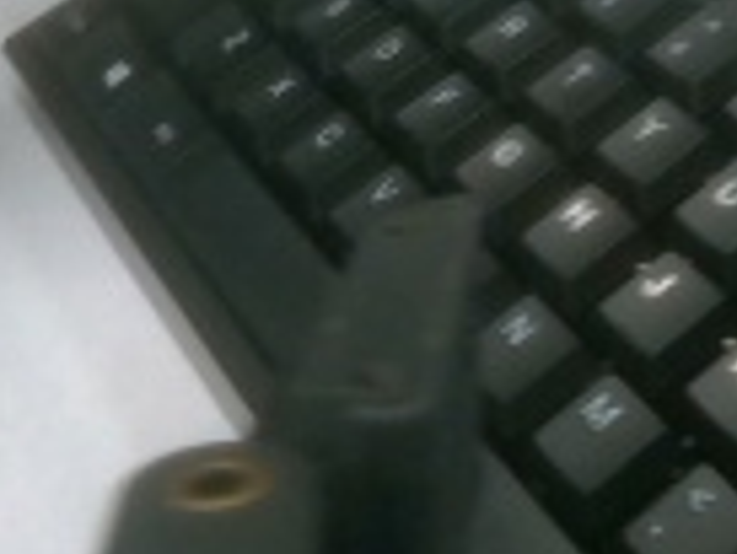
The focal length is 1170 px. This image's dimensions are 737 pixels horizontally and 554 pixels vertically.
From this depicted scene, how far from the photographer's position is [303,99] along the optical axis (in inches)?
8.39

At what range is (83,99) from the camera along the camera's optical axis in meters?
0.238

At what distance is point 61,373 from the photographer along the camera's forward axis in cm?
22.1

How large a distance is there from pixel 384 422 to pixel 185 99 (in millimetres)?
163

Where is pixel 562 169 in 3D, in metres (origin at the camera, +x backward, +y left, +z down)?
(-0.182, -0.031, -0.017)

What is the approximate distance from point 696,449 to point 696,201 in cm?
3.8

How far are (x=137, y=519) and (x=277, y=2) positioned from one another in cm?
17.6

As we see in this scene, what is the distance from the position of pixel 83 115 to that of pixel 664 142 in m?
0.119

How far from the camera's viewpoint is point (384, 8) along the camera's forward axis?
0.224m

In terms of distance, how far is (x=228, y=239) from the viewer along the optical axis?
20.1cm

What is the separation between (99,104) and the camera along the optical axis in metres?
0.234

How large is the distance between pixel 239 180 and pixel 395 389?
13.7 centimetres

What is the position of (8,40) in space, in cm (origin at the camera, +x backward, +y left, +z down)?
(-26.3, 7.6, -5.1)

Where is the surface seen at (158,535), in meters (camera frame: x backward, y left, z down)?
(-0.068, 0.011, 0.014)

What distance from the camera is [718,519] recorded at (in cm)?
14.0

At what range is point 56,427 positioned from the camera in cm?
21.4

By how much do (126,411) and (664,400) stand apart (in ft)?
0.320

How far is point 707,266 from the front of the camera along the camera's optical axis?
0.165 metres
